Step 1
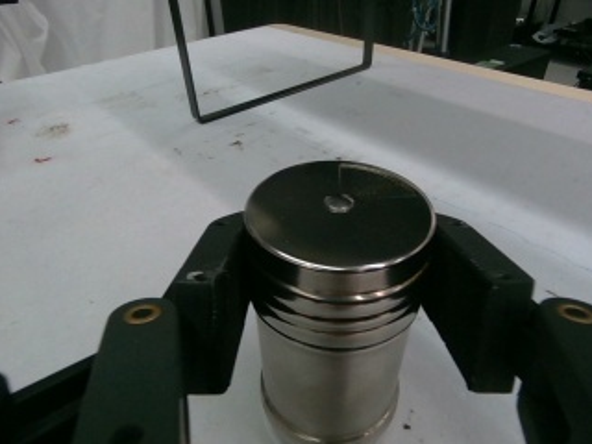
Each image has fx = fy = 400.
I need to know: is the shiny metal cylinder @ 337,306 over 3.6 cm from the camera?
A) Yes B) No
A
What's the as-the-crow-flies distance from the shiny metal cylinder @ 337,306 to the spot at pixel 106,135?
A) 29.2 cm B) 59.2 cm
A
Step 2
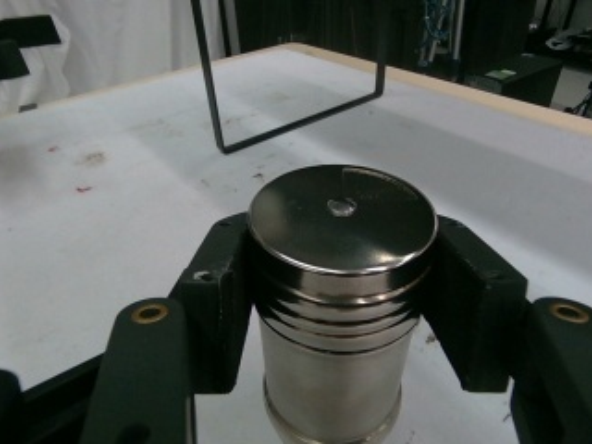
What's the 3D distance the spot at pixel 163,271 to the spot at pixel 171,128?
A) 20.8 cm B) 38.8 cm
A
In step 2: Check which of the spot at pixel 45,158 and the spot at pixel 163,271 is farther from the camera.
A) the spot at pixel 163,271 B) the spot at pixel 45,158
B
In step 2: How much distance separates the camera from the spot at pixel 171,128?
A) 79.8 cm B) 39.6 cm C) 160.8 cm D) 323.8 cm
B
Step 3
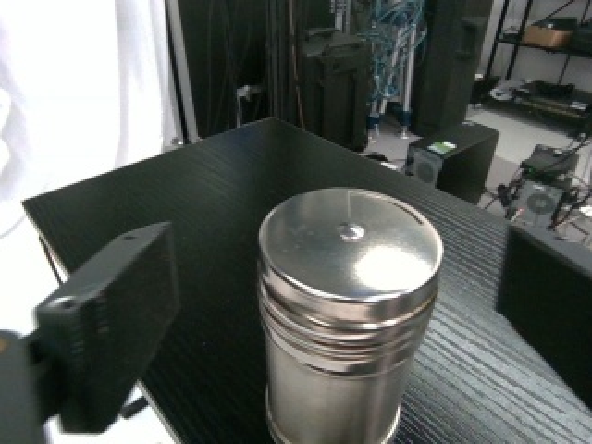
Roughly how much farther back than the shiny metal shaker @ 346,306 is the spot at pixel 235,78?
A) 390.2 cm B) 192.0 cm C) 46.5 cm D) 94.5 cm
B
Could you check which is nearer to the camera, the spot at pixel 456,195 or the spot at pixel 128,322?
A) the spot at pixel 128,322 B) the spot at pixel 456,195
A
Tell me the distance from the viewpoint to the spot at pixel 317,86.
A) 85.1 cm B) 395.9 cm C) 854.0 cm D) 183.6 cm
D
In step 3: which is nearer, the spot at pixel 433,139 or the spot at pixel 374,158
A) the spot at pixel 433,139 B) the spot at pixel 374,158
A
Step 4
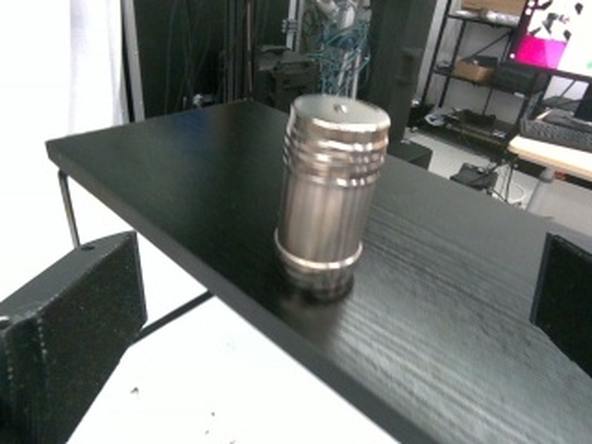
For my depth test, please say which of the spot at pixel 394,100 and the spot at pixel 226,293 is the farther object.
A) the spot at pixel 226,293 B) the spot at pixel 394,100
B
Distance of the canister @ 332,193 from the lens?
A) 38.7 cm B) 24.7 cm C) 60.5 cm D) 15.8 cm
D
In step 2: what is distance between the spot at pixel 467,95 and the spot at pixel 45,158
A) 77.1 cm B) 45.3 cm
B
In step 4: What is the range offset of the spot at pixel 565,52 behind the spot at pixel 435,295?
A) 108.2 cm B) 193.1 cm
A
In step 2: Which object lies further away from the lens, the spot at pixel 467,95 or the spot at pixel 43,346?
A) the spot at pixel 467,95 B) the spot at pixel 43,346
A
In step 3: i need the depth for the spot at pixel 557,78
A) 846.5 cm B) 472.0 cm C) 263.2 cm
C
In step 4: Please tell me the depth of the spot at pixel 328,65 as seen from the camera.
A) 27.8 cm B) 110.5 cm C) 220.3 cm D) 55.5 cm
C
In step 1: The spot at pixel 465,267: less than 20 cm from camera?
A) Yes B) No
A
